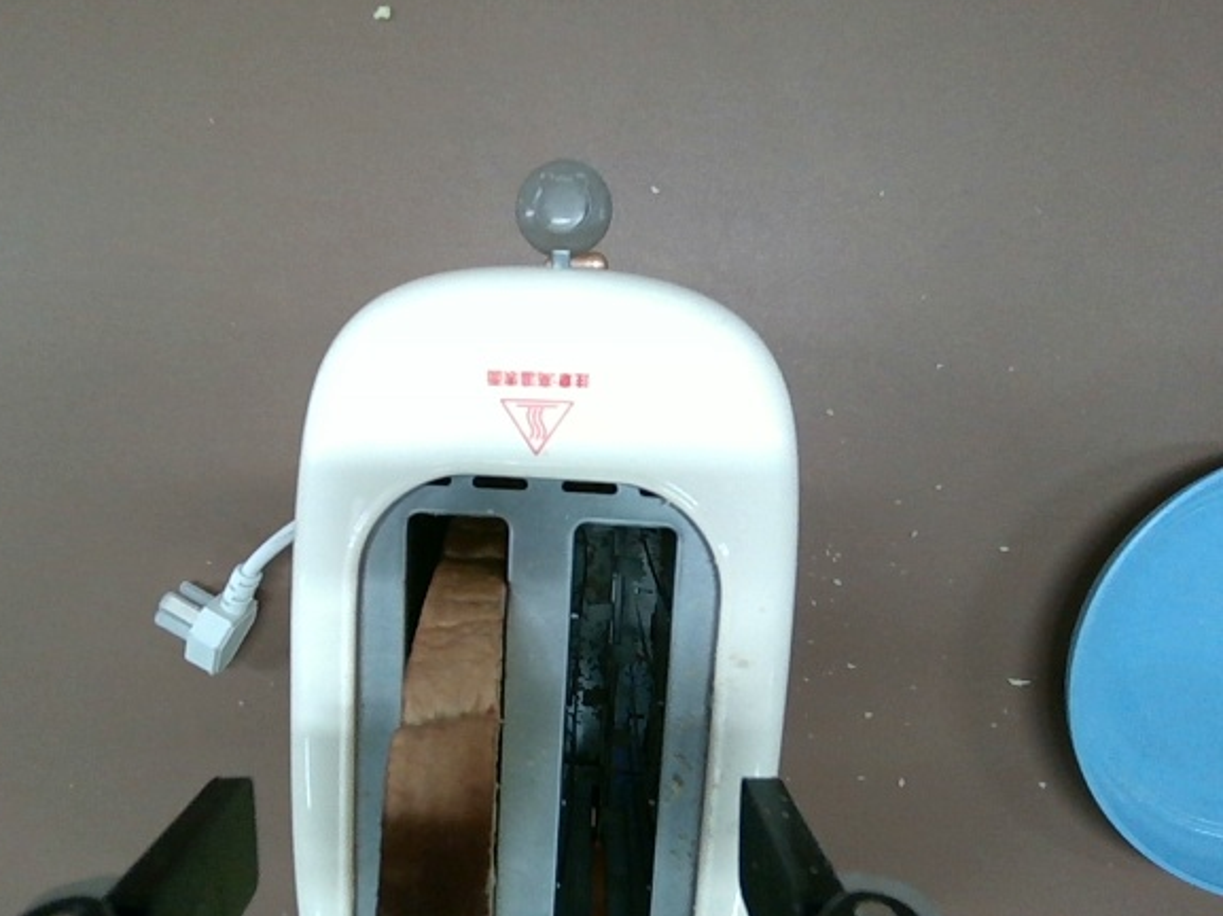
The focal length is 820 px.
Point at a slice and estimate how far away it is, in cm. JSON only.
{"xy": [448, 794], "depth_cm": 14.0}
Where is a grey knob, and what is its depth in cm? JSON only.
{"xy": [564, 204], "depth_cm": 20.3}
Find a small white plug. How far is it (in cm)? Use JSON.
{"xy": [208, 620], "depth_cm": 34.8}
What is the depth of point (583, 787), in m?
0.227
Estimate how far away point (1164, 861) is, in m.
0.343
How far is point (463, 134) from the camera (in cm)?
34.0
